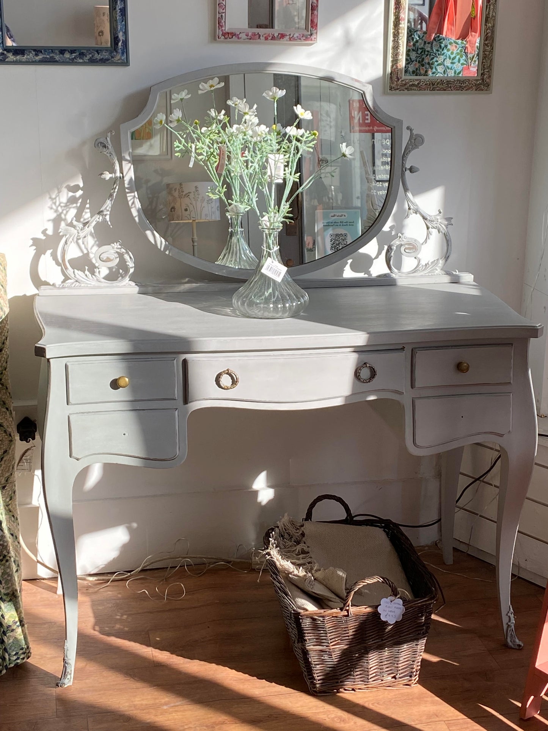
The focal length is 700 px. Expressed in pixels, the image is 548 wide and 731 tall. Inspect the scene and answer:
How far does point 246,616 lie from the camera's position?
195 centimetres

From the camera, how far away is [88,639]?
1848 millimetres

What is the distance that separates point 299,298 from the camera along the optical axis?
1.71 metres

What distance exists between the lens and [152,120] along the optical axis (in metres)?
1.87

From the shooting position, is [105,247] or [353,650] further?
[105,247]

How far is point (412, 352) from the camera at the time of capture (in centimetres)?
160

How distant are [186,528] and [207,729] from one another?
28.1 inches

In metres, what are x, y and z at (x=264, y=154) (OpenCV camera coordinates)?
(-0.02, -0.55, 1.83)

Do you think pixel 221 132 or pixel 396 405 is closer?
pixel 221 132

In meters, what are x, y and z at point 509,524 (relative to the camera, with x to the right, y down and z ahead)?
(0.59, 0.40, 1.77)

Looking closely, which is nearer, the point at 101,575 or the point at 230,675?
the point at 230,675

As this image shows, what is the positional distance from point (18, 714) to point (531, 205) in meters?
1.95

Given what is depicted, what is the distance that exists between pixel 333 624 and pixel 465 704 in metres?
0.36

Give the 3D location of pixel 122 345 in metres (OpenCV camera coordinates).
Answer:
(-0.32, -0.04, 1.49)

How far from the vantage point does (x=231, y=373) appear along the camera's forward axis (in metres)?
1.54

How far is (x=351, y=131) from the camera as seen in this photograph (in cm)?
197

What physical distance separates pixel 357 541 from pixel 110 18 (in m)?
1.54

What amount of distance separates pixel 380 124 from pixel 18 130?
0.99 meters

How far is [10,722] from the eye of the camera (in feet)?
5.11

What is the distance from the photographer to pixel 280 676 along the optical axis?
67.7 inches

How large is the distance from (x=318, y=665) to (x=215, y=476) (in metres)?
0.70
